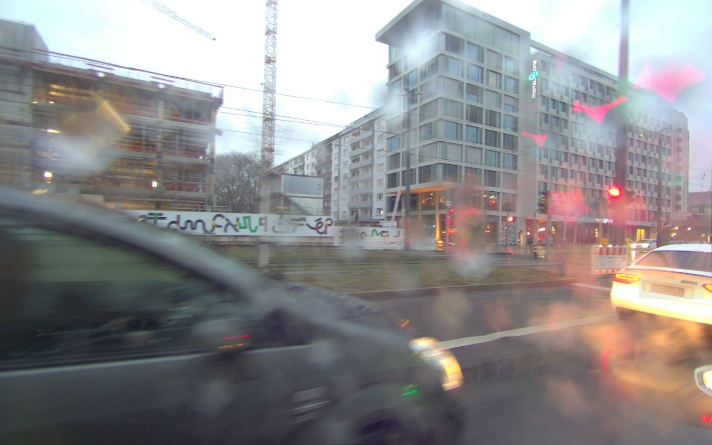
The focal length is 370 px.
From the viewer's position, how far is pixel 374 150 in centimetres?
7706

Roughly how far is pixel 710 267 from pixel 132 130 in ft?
168

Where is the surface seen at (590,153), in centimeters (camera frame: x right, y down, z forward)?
(4377, -1296, 6901)

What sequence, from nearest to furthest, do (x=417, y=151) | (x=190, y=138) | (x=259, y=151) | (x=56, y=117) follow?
(x=259, y=151), (x=56, y=117), (x=190, y=138), (x=417, y=151)

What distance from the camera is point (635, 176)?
255ft

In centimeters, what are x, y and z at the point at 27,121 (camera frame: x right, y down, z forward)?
(-3056, -920, 3372)

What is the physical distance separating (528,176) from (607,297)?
203 feet

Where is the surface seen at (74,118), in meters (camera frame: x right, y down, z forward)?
(-30.26, -10.90, 38.92)

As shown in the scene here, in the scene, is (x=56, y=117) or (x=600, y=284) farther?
(x=56, y=117)

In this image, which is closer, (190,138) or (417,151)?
(190,138)

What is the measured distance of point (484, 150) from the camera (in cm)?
5807

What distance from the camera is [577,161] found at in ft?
220

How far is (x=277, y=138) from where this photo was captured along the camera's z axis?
10016mm

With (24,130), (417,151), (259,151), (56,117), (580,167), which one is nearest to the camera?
(259,151)

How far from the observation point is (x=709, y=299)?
4.67m

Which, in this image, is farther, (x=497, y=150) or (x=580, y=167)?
(x=580, y=167)

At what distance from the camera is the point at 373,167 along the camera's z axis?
77050mm

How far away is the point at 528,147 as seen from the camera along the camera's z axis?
202 ft

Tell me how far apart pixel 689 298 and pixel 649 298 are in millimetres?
413

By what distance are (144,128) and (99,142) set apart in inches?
172

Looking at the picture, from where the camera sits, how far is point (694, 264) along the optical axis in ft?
15.9

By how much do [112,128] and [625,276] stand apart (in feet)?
166

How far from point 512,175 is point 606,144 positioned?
87.3ft
